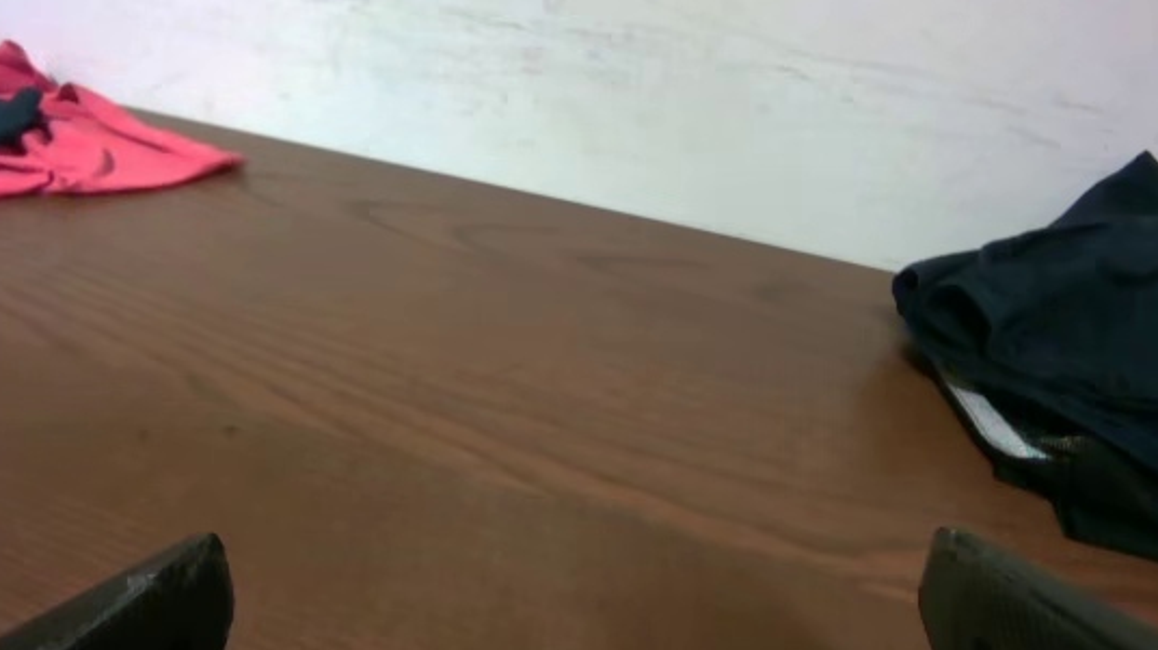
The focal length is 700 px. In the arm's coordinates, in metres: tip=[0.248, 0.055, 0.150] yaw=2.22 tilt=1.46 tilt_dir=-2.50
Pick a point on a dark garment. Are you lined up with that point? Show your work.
Dark garment: at (1092, 320)
Spot straight below the gripper: below the image
Offset right in the image ≈ 0.305 m
Offset up in the image ≈ 0.281 m
Image right, in the arm's axes = (cos(yaw), sin(yaw)) = (cos(2.22), sin(2.22)) = (-0.605, 0.797)
Image up, in the arm's axes = (-sin(yaw), cos(yaw)) = (-0.797, -0.605)
Move = offset right * image right + offset up * image up = 0.305 * (-0.605, 0.797) + 0.281 * (-0.797, -0.605) = (-0.408, 0.073) m
Target = tip + move = (0.248, 0.055) + (-0.408, 0.073) = (-0.160, 0.128) m
Length of the move = sqrt((-0.408)^2 + 0.073^2) = 0.414 m
Lined up (within 0.02 m)? 0.414 >= 0.02, so no
